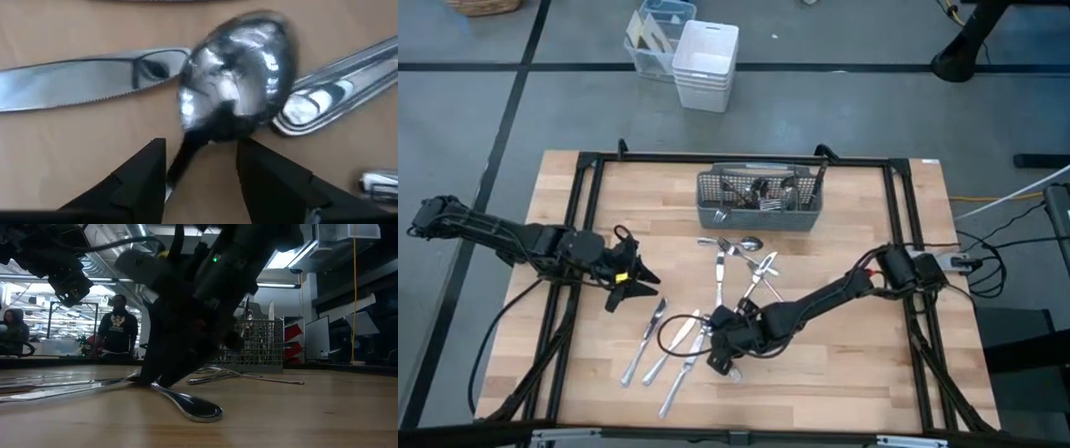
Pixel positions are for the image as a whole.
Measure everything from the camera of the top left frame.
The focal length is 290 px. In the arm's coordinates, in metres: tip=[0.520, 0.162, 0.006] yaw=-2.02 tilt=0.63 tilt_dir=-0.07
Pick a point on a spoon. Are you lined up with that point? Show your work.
Spoon: pixel (236, 84)
Where the gripper would land if lowered vertically: (206, 149)
Error right in the picture ≈ 0.013 m
Error up in the picture ≈ 0.022 m
Picture right, in the arm's axes = (cos(yaw), sin(yaw)) = (cos(-2.02), sin(-2.02)) = (-0.434, -0.901)
Picture up, in the arm's axes = (-sin(yaw), cos(yaw)) = (0.901, -0.434)
Move = error right × picture right + error up × picture up = 0.013 × (-0.434, -0.901) + 0.022 × (0.901, -0.434) = (0.014, -0.021) m
New position = tip + move = (0.520, 0.162) + (0.014, -0.021) = (0.534, 0.141) m
Length of the move = √(0.014² + (-0.021)²) = 0.025 m
Lined up (within 0.02 m)? 0.025 ≥ 0.02, so no
